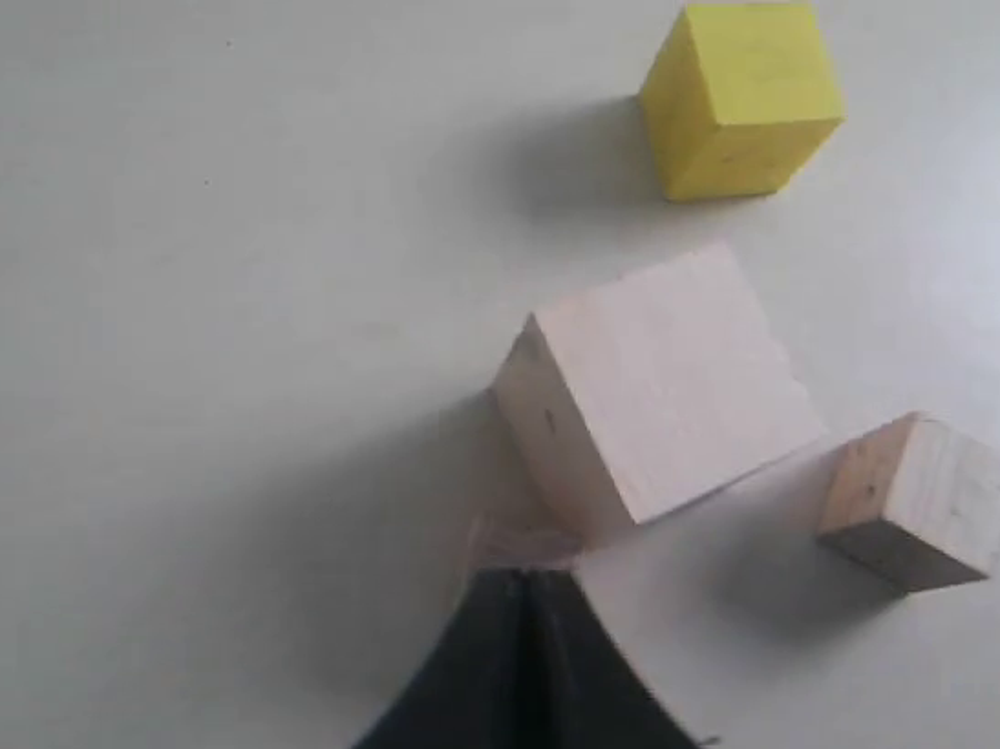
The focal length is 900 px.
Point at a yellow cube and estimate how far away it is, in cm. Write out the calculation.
Location: (739, 95)
Endpoints: (642, 106), (837, 89)
Apparent size = sqrt((837 - 642)^2 + (106 - 89)^2) = 196 px
True size ≈ 8.5 cm
Distance = focal length * true size / apparent size = 900 * 8.5 / 196 = 39.0 cm
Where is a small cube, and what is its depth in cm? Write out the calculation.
Location: (918, 510)
Endpoints: (885, 577), (957, 433)
Apparent size = sqrt((957 - 885)^2 + (577 - 433)^2) = 161 px
True size ≈ 6.6 cm
Distance = focal length * true size / apparent size = 900 * 6.6 / 161 = 36.9 cm
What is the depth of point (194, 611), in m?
0.322
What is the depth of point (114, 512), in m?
0.327
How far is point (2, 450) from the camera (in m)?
0.326
